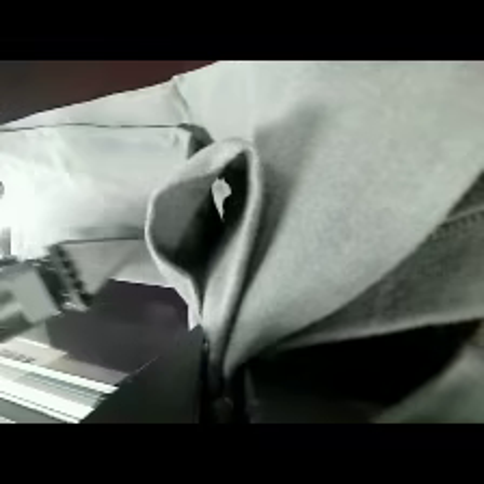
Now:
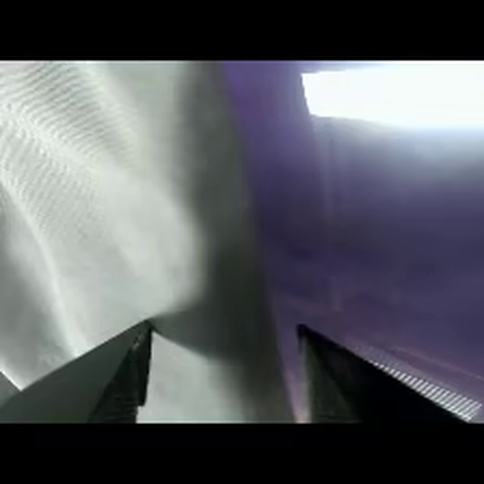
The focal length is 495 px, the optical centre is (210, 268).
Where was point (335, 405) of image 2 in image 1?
on the gripper
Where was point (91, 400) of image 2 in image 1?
on the gripper
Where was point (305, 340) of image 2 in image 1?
on the gripper
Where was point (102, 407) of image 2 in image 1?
on the gripper
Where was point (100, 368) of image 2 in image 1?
on the gripper
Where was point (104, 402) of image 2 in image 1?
on the gripper
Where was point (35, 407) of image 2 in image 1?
on the gripper
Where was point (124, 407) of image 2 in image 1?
on the gripper
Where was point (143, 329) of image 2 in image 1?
on the gripper
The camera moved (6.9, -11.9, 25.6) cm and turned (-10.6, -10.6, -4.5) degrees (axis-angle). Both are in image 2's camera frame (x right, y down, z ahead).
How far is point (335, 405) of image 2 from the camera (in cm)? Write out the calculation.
Match in image 1: it moves with the camera, so can't triangulate
Estimated depth ≈ 12.7 cm
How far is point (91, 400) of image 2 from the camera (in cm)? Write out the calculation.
Match in image 1: it moves with the camera, so can't triangulate
Estimated depth ≈ 11.1 cm
